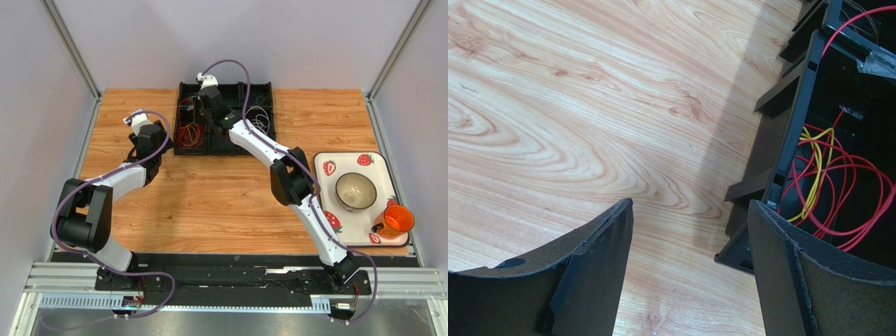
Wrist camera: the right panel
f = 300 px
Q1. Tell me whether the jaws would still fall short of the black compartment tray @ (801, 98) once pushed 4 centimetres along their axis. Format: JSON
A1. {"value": true}

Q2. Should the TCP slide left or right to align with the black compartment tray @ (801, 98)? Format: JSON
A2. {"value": "right"}

